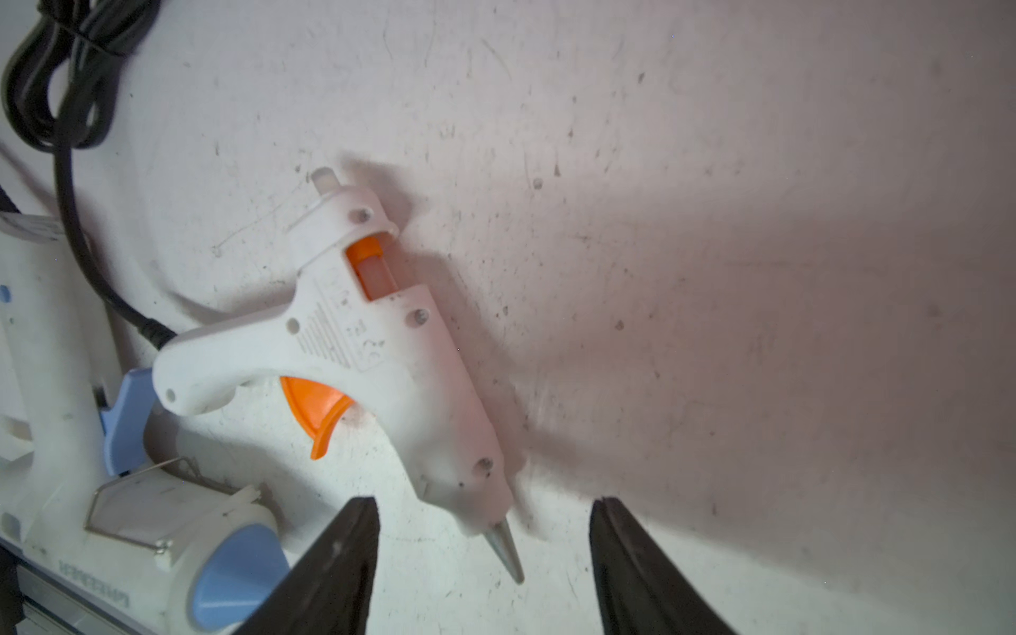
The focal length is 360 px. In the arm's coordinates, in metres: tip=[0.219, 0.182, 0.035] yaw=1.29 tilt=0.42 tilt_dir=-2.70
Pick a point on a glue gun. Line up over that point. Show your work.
Glue gun: at (357, 336)
Where the gripper would land: (506, 488)
Offset right in the picture ≈ -0.044 m
Offset up in the picture ≈ 0.043 m
Picture right, in the arm's axes = (cos(yaw), sin(yaw)) = (cos(1.29), sin(1.29)) = (0.277, 0.961)
Picture up, in the arm's axes = (-sin(yaw), cos(yaw)) = (-0.961, 0.277)
Move = offset right × picture right + offset up × picture up = -0.044 × (0.277, 0.961) + 0.043 × (-0.961, 0.277) = (-0.054, -0.030) m
Goal = tip + move = (0.219, 0.182) + (-0.054, -0.030) = (0.165, 0.152) m
Distance to move = √((-0.054)² + (-0.030)²) = 0.062 m
Lined up before moving (within 0.02 m)? 0.062 ≥ 0.02, so no
